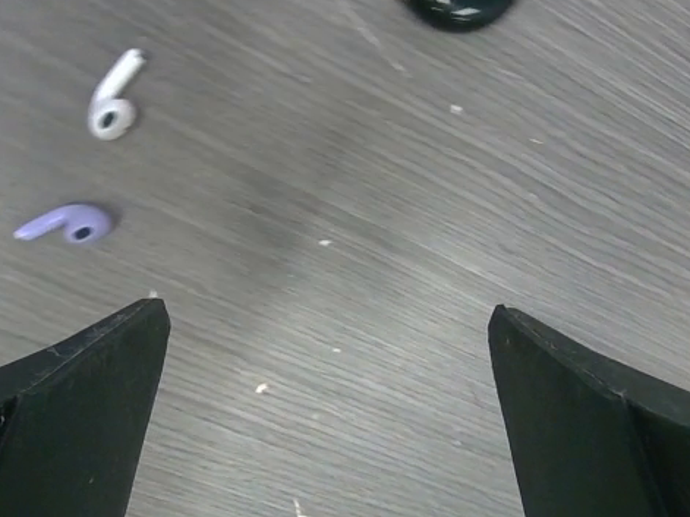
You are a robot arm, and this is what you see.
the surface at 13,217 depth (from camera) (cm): 20
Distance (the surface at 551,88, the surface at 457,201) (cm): 6
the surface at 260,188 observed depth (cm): 22
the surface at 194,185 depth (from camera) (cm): 21
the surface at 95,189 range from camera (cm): 21
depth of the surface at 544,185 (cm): 24
